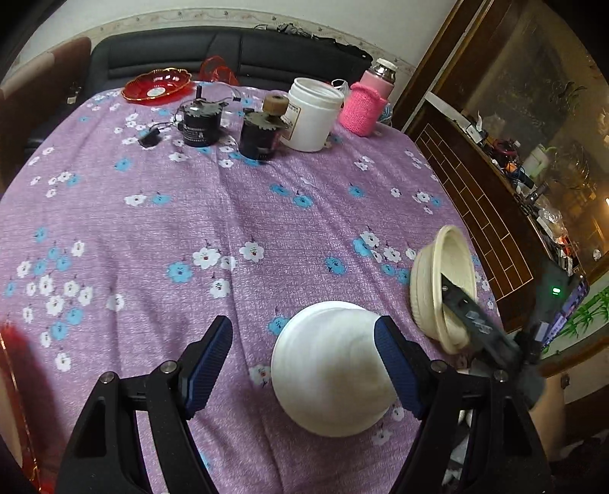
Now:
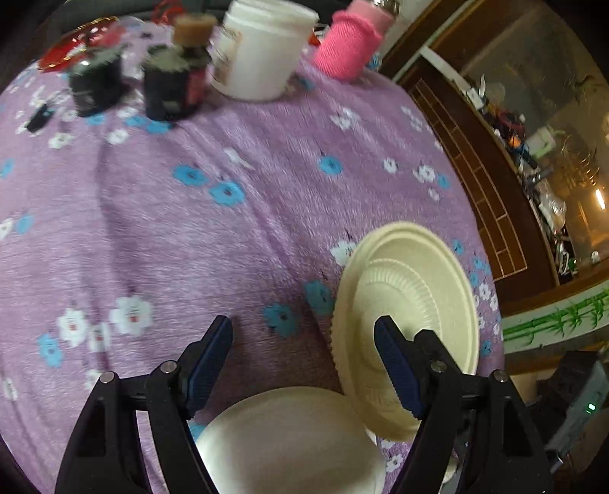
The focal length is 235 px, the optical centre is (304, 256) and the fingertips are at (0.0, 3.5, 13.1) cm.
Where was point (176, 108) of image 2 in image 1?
[266, 152]
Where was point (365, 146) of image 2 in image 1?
[378, 181]
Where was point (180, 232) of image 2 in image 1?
[279, 217]
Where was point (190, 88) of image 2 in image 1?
[274, 141]
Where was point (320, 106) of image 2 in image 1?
[347, 155]
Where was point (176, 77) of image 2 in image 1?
[265, 133]
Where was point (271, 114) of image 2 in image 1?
[318, 160]
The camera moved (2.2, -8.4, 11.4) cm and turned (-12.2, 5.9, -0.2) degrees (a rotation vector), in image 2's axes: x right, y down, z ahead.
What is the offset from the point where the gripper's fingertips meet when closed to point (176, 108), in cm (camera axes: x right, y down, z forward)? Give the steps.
In image 1: (266, 152)
Lens distortion: too large to triangulate
Depth by eye ≈ 13.9 cm
Right of the camera ≈ -10.3 cm
Down from the camera ≈ -11.9 cm
Offset = (right, down, depth) − fingertips = (-10.3, -11.9, 13.9) − (0.0, 3.5, 13.1) = (-10.3, -15.4, 0.8) cm
Would the fingertips close on that exact spot? no
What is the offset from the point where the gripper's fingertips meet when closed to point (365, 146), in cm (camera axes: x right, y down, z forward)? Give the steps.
In image 1: (378, 181)
Lens distortion: too large to triangulate
Depth by eye ≈ 23.7 cm
Right of the camera ≈ 7.0 cm
Down from the camera ≈ -12.4 cm
Offset = (right, down, depth) − fingertips = (7.0, -12.4, 23.7) − (0.0, 3.5, 13.1) = (7.0, -15.9, 10.6) cm
Would the fingertips close on that exact spot? no
